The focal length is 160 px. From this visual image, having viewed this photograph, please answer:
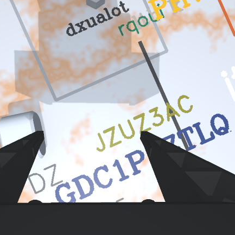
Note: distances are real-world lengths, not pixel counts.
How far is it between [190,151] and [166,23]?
136 mm

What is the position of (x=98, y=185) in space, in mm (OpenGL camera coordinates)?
(-20, -70, -166)

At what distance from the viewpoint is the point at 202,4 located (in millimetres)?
185

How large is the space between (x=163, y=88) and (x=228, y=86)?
69 mm

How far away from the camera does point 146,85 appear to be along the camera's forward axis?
0.573 ft

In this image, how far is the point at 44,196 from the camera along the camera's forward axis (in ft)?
0.517

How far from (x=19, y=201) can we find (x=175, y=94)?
19.5cm

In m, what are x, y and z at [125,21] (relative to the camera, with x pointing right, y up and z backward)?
(0.008, 0.100, -0.172)

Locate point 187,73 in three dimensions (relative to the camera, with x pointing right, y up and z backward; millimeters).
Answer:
(72, 45, -181)

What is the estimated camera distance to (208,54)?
0.185 meters

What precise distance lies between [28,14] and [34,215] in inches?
7.53

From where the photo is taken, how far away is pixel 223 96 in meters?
0.187

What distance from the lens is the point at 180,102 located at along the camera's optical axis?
18.0 centimetres

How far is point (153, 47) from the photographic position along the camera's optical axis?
0.176 metres

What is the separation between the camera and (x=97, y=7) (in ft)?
0.548

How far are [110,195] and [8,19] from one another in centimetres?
21.0

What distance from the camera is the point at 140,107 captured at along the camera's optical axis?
17.3 cm
